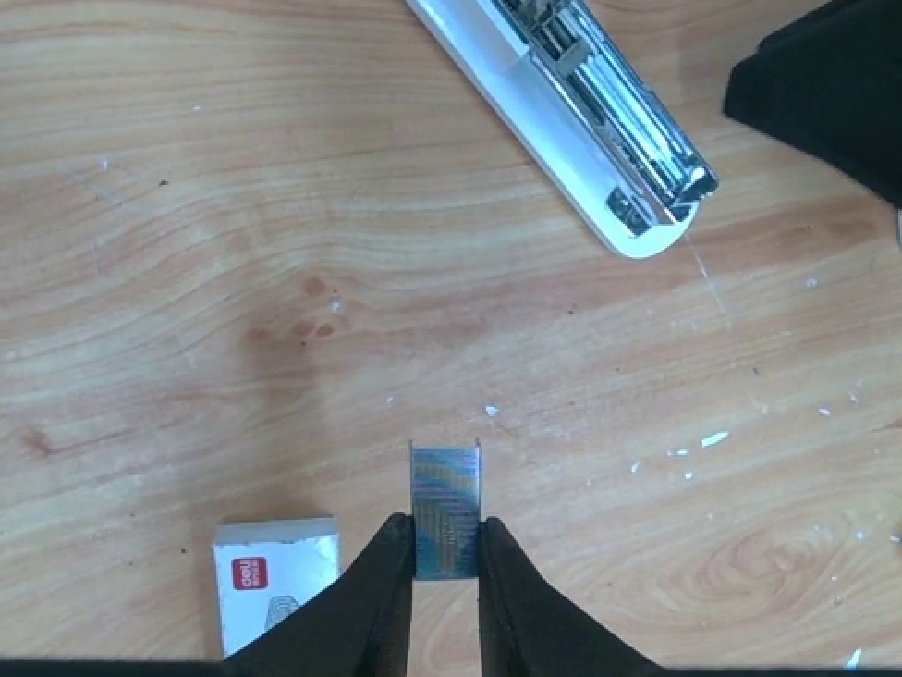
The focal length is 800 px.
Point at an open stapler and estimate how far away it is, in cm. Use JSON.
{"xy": [575, 89], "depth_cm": 18.3}
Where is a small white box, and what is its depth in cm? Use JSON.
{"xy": [274, 578], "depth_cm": 20.0}
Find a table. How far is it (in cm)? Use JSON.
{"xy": [19, 256], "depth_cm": 18.7}
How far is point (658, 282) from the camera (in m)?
0.225
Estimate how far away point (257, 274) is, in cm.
20.0
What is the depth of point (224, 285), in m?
0.199
